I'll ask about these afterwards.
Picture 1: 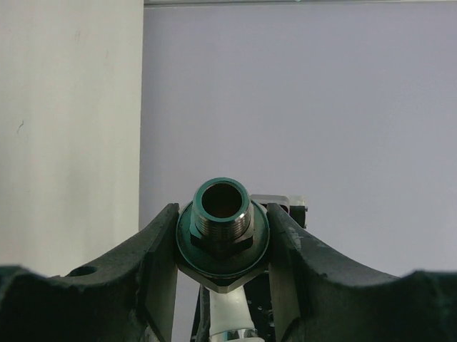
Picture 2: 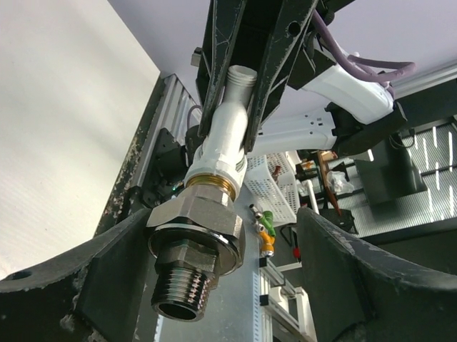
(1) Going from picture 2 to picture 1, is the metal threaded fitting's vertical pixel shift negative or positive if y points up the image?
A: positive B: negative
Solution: A
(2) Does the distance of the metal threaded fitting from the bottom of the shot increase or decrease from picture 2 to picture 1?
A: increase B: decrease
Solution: A
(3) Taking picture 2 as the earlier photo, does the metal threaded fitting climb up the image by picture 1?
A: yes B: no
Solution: A
